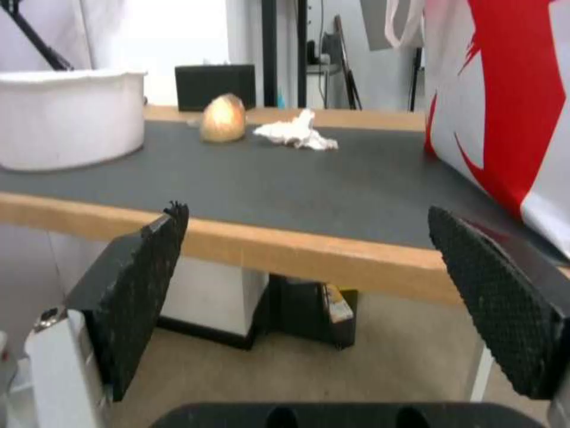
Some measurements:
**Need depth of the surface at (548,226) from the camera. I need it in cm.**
Approx. 20.2 centimetres

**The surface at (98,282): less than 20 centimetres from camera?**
Yes

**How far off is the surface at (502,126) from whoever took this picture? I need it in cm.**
Approx. 23.1 centimetres

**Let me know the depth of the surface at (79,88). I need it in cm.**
Approx. 36.3 centimetres

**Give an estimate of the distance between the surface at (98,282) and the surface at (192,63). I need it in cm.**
Approx. 97.9 centimetres

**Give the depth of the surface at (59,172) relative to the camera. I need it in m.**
Approx. 0.398 metres

